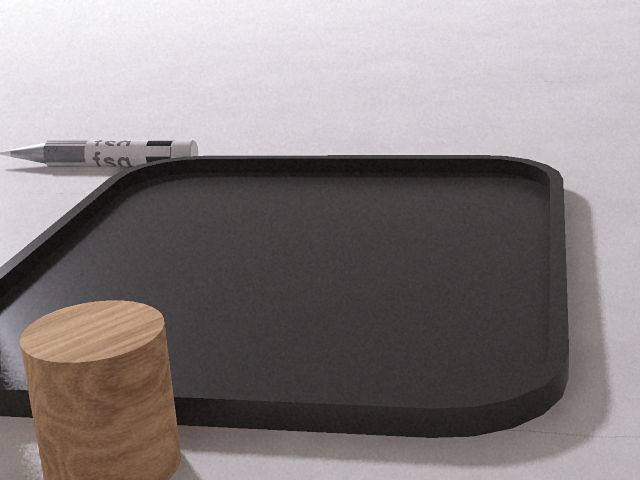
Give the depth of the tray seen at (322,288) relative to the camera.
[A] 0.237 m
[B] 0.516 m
[B] 0.516 m

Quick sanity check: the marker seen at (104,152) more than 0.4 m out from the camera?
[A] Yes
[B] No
[A] Yes

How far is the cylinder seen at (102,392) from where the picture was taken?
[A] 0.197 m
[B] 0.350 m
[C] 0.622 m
[B] 0.350 m

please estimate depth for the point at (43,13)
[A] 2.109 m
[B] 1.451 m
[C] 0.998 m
[B] 1.451 m

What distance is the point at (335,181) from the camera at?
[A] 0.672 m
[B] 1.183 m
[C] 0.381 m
[A] 0.672 m

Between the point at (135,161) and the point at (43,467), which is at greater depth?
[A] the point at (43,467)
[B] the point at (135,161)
[B] the point at (135,161)

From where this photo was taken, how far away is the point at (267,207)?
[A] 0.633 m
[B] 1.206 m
[A] 0.633 m

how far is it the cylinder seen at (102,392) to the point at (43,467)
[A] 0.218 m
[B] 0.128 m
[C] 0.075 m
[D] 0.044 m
[D] 0.044 m

